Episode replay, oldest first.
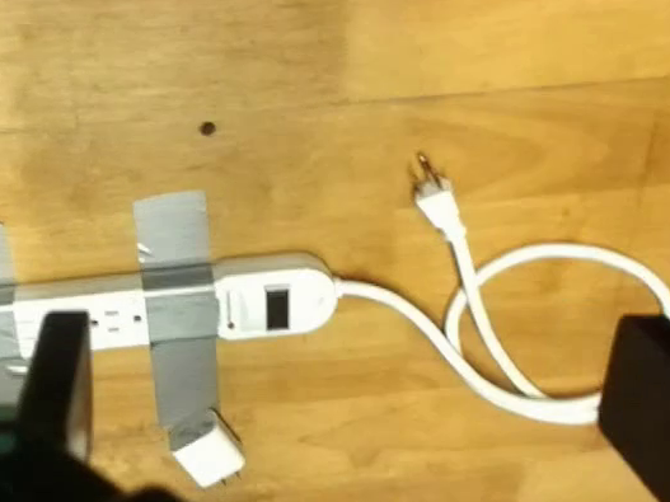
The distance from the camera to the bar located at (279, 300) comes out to 0.617 m.
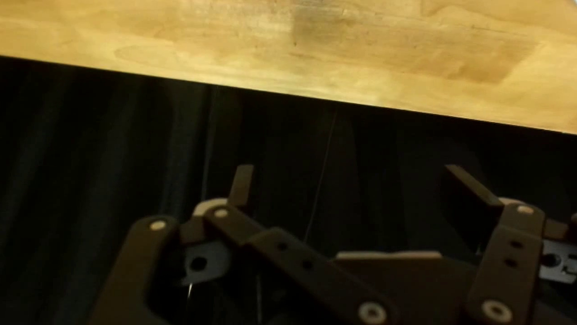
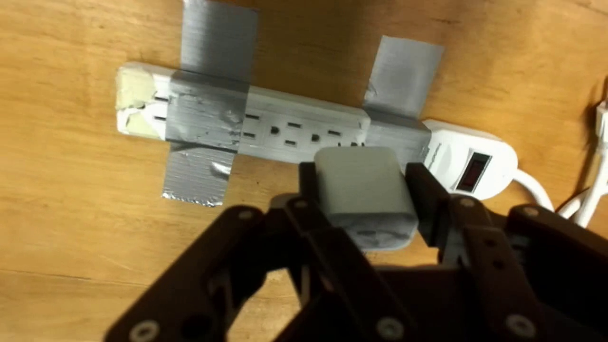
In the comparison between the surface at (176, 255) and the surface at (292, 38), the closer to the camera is the surface at (292, 38).
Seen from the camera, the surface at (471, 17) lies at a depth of 0.243 m.
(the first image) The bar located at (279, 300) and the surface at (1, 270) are 0.186 m apart.
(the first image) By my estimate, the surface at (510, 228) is 0.663 m from the camera.
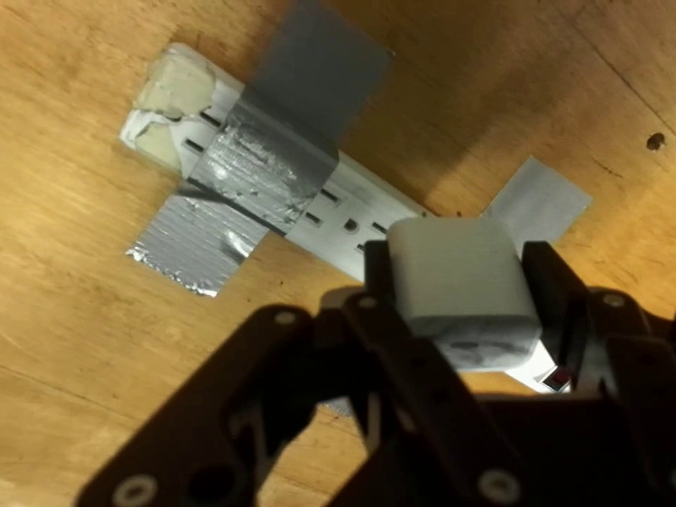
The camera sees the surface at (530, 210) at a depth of 0.269 m.
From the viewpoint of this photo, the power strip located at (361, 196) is 0.229 m away.
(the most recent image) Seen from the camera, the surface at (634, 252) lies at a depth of 0.285 m.
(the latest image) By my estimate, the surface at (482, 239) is 0.159 m from the camera.
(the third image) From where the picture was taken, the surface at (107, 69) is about 0.234 m away.
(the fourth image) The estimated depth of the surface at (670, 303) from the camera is 0.304 m.
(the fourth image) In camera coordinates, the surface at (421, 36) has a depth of 0.228 m.
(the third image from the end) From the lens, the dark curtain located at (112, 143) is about 0.485 m away.
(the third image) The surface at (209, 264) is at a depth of 0.093 m.
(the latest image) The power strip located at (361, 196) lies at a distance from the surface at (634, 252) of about 0.171 m.
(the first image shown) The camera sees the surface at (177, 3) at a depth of 0.547 m.
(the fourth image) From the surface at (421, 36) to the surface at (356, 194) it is 0.076 m.
